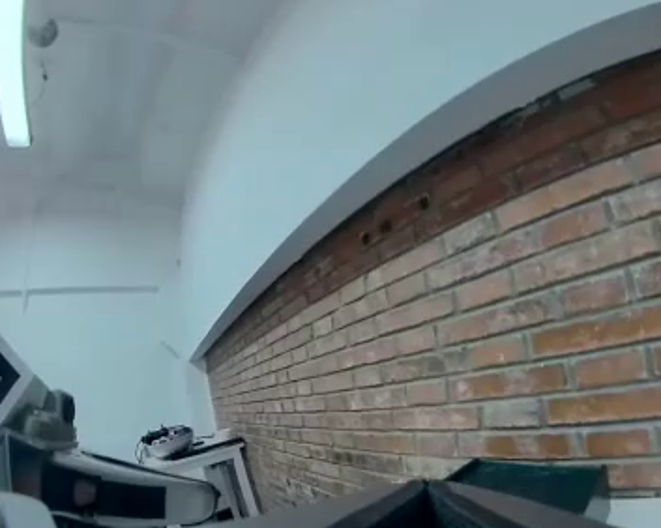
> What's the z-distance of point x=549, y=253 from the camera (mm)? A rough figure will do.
371 mm
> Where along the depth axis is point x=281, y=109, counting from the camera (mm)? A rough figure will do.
1048 mm
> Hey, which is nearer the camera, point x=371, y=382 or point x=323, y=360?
point x=371, y=382
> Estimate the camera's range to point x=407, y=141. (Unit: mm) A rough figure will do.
518 mm
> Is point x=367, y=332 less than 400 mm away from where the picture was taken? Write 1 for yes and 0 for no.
0
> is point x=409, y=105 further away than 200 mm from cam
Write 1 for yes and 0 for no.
1
